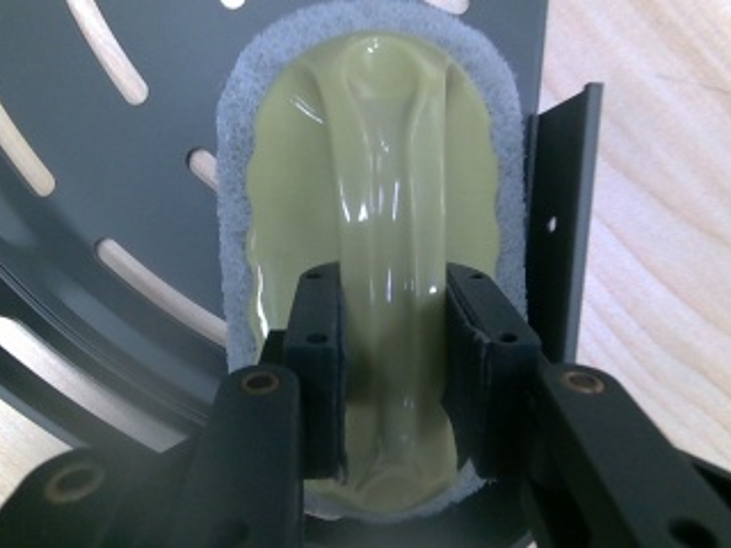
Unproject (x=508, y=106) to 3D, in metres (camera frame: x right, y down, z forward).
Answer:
(0.037, -0.043, 0.129)

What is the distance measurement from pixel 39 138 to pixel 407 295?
5.06 inches

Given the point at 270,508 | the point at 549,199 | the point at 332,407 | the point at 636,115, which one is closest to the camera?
the point at 270,508

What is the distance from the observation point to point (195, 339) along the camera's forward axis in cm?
15.7

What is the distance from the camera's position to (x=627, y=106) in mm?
152

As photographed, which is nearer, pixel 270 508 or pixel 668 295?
pixel 270 508

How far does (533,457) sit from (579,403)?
0.54 inches

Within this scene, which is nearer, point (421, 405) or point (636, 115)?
point (421, 405)

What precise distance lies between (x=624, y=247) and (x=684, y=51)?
60 millimetres

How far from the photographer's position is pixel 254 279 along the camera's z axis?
126 mm

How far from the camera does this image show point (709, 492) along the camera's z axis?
53mm

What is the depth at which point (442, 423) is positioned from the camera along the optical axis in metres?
0.096

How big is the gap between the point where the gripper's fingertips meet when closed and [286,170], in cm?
3.8

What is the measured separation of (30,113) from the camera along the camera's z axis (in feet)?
0.479

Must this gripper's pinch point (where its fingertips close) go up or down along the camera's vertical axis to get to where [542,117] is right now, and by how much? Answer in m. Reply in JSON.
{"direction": "up", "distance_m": 0.046}

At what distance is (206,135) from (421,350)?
9.8 centimetres

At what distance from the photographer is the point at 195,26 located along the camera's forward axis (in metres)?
0.145

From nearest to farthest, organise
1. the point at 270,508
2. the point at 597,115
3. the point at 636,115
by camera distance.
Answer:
the point at 270,508 → the point at 597,115 → the point at 636,115

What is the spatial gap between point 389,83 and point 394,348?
0.164 feet

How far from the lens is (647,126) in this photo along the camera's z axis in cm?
15.3

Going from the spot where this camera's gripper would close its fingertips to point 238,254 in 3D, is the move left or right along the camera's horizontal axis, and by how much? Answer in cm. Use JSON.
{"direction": "left", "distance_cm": 3.8}

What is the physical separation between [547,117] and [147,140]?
0.373 feet

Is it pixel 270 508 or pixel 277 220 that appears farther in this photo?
pixel 277 220

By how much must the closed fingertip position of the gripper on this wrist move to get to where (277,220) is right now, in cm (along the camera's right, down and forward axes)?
(-2.5, -1.9, 0.4)

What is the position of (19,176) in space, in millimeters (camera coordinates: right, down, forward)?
(-107, -30, 148)

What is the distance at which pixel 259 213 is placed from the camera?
11.8 centimetres

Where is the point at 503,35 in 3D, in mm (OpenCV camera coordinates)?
(40, -69, 145)
